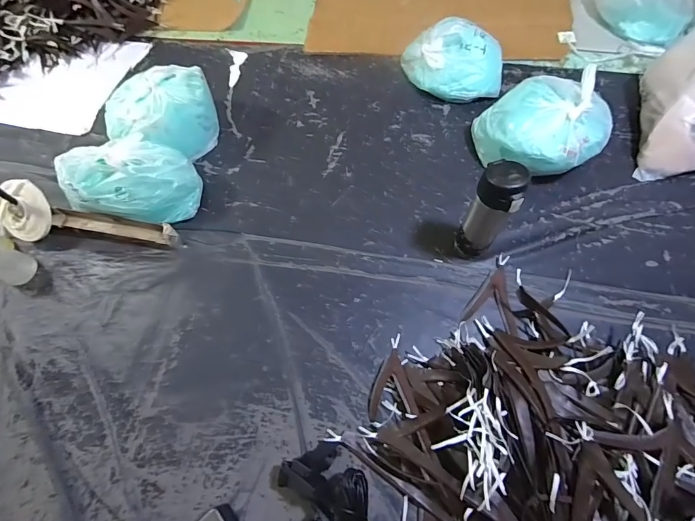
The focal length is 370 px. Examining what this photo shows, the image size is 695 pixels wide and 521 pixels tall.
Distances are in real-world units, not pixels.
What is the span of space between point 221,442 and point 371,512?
265mm

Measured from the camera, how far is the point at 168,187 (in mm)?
749

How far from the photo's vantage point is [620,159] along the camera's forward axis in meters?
0.82

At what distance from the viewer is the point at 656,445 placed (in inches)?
19.10

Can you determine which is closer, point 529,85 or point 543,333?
point 543,333

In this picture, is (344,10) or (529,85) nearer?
(529,85)

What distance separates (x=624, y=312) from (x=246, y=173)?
811 millimetres

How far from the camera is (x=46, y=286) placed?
2.519 feet

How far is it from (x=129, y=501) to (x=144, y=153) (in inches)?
24.49

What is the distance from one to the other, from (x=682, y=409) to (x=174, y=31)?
148.0 centimetres

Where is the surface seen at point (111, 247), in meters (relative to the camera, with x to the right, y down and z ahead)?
(-0.507, -0.029, 0.790)

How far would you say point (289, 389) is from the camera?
0.65m

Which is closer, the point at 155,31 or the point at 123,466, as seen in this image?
the point at 123,466

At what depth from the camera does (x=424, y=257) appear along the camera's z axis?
72.5cm

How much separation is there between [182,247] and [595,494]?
2.639 ft

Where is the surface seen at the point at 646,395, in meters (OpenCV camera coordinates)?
(0.443, 0.201, 0.545)

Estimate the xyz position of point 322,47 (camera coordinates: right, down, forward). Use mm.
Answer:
(-72, -601, 1047)

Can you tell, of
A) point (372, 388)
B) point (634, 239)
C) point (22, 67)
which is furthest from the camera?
point (22, 67)

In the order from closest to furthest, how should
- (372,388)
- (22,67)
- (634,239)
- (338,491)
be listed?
(338,491)
(372,388)
(634,239)
(22,67)

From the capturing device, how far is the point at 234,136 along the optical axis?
0.92 metres

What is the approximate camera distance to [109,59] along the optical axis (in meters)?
1.10

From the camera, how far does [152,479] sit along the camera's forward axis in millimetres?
594

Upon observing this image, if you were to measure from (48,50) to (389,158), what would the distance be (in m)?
1.07
